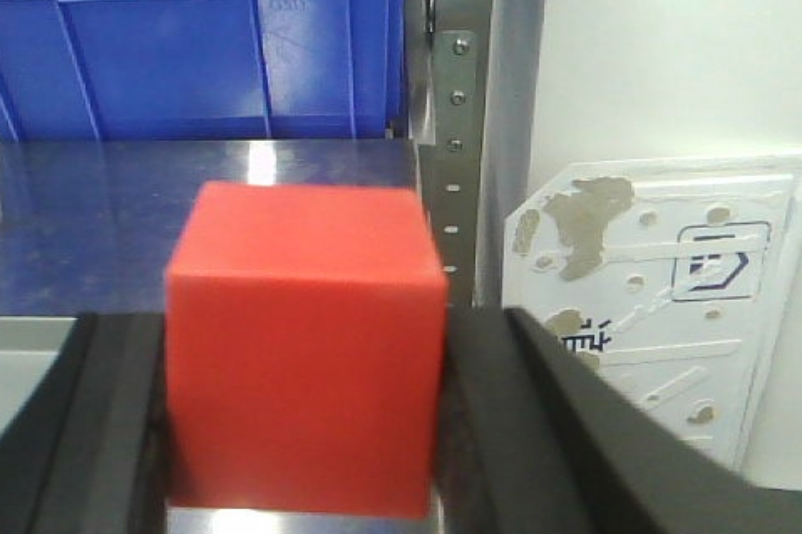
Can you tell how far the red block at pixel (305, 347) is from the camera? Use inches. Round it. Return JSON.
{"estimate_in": 4}

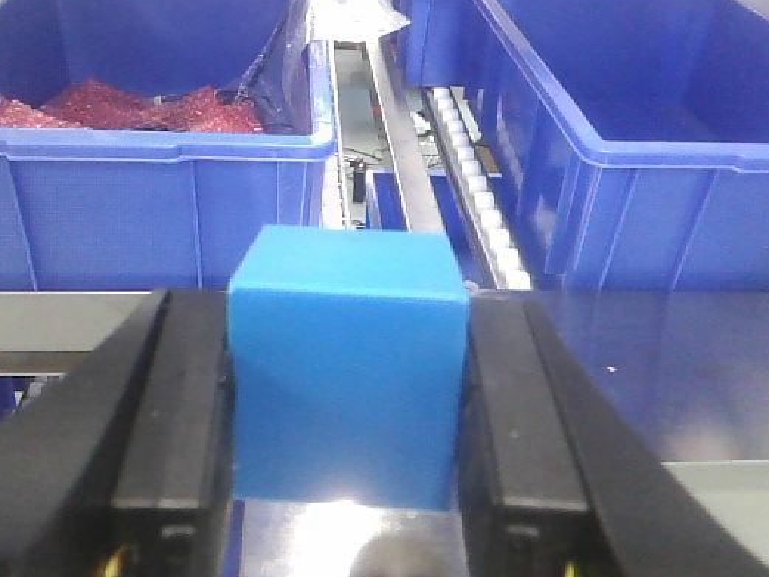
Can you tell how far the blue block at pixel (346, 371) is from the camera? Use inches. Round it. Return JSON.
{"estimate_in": 4}

